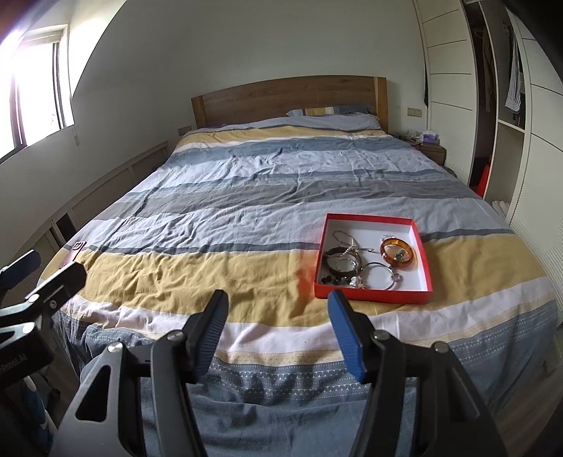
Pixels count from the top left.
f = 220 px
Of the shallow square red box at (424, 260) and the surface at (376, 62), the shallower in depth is the shallow square red box at (424, 260).
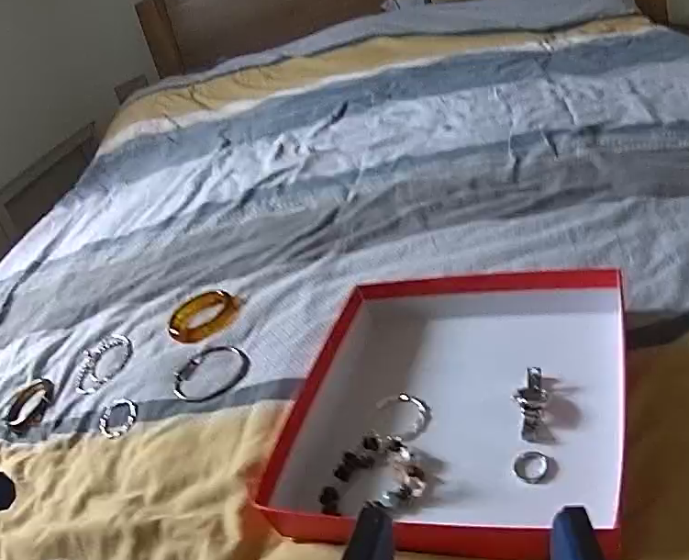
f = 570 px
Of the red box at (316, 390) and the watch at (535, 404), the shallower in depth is the watch.
